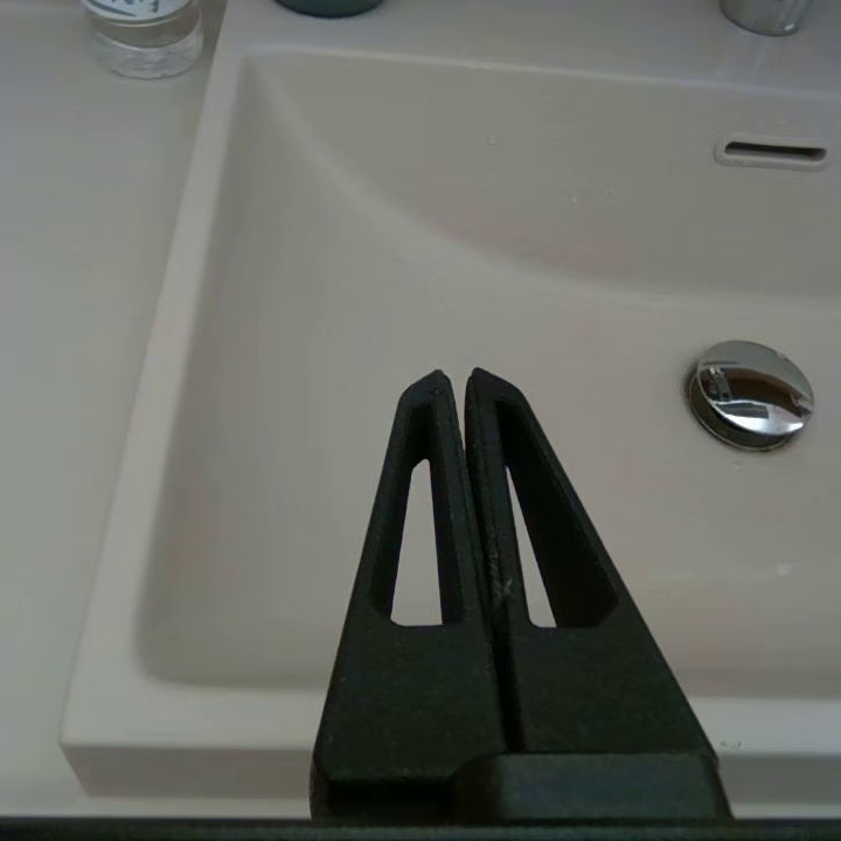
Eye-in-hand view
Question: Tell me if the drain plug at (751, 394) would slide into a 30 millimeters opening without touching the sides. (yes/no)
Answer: no

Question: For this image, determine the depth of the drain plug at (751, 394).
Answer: 39.9 centimeters

